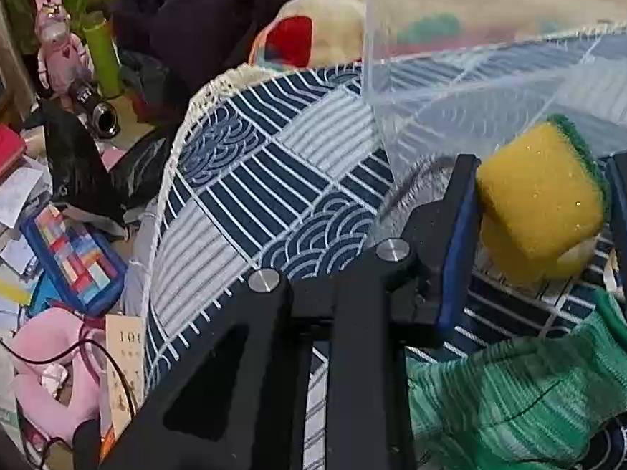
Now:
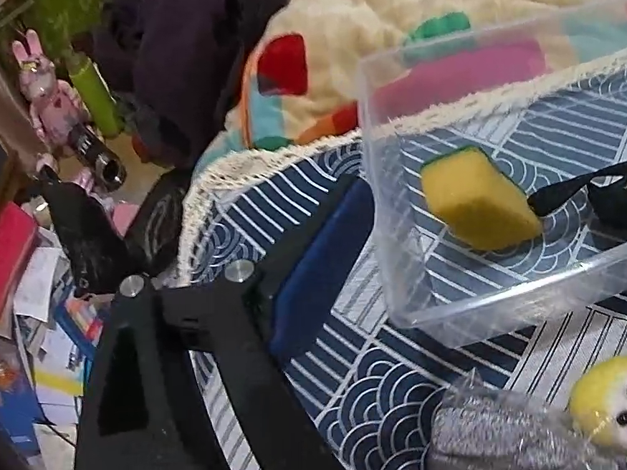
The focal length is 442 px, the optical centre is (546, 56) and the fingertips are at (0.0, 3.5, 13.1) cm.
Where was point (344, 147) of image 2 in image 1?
[342, 66]
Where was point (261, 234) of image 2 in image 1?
[258, 115]
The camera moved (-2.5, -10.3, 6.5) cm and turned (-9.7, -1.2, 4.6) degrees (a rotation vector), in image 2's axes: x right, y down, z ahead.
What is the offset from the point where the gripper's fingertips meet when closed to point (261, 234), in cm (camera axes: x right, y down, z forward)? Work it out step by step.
Same point in image 1: (258, 115)
Lens distortion: too large to triangulate
Depth ≈ 22.6 cm
Right of the camera ≈ -18.6 cm
Down from the camera ≈ 11.6 cm
Offset = (right, down, depth) - fingertips = (-18.6, 11.6, 22.6) - (0.0, 3.5, 13.1) = (-18.6, 8.1, 9.5) cm
Between the fingers? no
